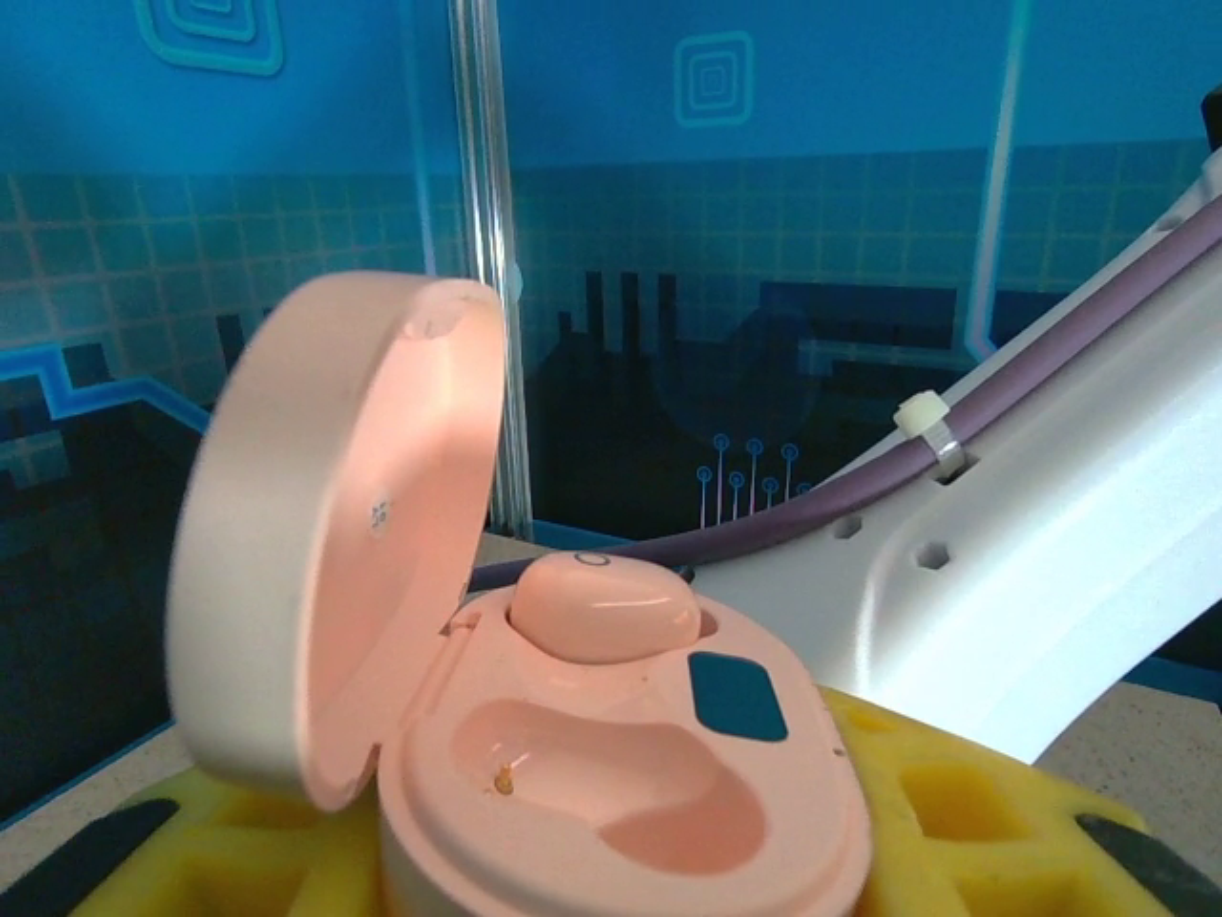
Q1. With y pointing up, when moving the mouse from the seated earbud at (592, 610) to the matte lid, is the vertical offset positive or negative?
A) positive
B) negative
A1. A

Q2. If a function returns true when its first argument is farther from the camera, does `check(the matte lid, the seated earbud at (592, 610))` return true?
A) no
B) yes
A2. A

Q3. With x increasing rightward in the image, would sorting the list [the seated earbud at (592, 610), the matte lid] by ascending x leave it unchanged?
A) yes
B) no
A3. B

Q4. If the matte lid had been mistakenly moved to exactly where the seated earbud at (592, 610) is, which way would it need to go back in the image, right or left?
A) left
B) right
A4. A

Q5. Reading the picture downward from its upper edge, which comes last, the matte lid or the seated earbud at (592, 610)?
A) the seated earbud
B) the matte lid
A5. A

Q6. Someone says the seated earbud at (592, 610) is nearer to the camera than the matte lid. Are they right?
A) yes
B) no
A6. B

